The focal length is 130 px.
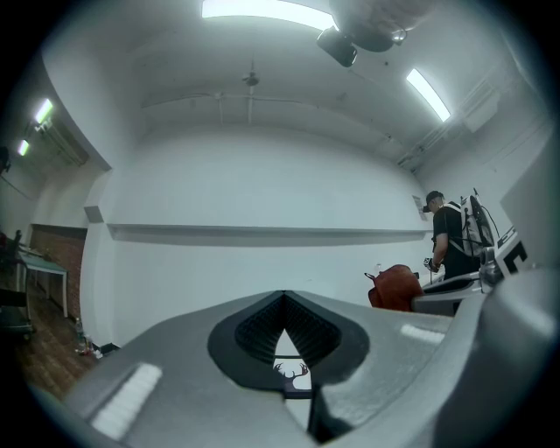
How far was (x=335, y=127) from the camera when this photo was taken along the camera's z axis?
169.0cm

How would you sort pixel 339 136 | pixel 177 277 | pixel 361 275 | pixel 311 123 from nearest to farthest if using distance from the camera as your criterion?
pixel 177 277 < pixel 361 275 < pixel 311 123 < pixel 339 136

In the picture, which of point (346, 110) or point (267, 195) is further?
point (346, 110)

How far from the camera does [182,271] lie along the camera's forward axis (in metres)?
0.944

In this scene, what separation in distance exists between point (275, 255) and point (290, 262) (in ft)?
0.498

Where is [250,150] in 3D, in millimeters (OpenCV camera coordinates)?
(-359, -852, 1411)

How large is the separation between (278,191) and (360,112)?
1.884m

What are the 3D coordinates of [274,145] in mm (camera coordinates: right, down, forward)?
(-89, -986, 1525)

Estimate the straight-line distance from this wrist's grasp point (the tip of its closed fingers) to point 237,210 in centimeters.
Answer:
108.9

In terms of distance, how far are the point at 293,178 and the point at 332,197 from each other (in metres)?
0.482

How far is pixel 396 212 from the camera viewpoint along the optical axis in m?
1.616

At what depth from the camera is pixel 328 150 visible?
5.679 ft

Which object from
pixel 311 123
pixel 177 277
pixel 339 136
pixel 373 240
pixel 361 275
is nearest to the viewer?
pixel 177 277

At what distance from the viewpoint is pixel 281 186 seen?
130.1cm

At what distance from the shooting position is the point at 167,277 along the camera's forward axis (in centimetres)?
88.7

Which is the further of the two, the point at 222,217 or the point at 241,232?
the point at 241,232

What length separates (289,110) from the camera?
147.4 centimetres

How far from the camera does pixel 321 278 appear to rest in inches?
46.56

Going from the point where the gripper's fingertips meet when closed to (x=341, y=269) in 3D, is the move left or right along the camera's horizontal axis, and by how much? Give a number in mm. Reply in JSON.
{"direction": "right", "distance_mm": 613}

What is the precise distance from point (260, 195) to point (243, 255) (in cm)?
57.4

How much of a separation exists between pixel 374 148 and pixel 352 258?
2152 mm

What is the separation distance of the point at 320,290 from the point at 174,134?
263.1 centimetres

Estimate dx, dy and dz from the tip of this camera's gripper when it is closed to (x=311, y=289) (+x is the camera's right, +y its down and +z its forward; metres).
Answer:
(0.274, 0.554, 1.020)

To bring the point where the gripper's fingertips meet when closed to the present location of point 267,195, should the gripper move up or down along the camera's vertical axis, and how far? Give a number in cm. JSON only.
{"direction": "up", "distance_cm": 31.9}

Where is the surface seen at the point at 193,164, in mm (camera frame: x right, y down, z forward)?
(-933, -627, 1190)

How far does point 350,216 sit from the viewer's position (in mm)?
1353

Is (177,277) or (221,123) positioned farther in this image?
(221,123)
